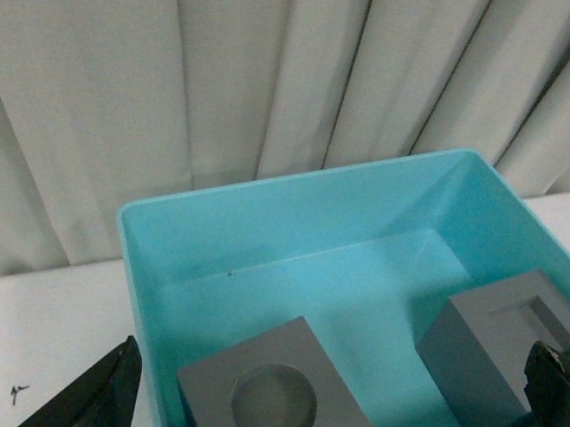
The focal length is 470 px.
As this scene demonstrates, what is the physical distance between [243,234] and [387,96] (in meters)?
0.16

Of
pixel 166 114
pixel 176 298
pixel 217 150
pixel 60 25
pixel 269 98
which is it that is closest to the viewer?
pixel 60 25

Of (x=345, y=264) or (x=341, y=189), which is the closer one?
(x=341, y=189)

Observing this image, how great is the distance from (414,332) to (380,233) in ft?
0.35

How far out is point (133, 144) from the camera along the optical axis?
0.33m

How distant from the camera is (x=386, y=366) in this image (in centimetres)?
38.4

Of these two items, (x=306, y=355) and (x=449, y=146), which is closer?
(x=306, y=355)

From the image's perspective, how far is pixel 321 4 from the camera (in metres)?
0.29

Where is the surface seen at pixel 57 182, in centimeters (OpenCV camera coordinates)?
(-15.9, -2.1, 33.0)

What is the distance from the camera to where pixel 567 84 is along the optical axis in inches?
16.05

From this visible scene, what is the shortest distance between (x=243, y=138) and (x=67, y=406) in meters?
0.31

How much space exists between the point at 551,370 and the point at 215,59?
279mm

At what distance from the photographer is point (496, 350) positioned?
31.2 centimetres

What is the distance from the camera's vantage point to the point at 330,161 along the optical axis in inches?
16.00

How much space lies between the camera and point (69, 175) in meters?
0.33

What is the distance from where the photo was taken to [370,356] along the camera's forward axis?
1.276ft

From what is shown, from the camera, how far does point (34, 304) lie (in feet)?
1.28

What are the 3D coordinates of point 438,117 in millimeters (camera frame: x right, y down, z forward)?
(132, -82, 414)

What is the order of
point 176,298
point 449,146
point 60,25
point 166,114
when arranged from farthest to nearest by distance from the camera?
point 449,146 > point 176,298 > point 166,114 > point 60,25

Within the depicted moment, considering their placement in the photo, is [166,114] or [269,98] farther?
[269,98]

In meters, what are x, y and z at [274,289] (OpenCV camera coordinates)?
(-0.009, 0.069, 0.424)

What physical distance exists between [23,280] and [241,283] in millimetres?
191

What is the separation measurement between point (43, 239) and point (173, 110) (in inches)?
6.55
